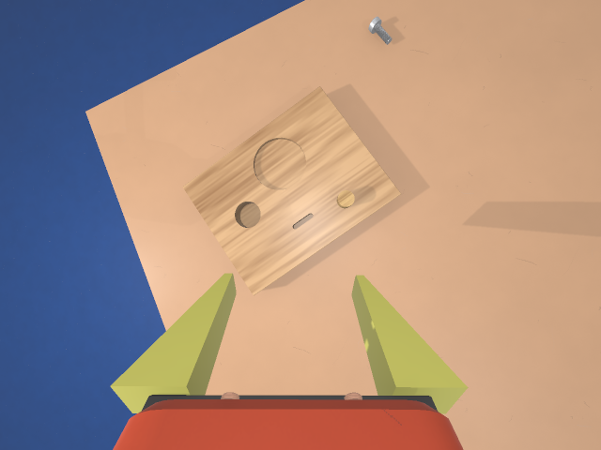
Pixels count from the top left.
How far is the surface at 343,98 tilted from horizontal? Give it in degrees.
0
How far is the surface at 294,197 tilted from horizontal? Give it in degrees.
0
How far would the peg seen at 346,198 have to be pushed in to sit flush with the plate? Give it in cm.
1
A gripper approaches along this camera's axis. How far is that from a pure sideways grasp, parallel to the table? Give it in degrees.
85
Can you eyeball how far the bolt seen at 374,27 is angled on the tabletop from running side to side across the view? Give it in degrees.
53
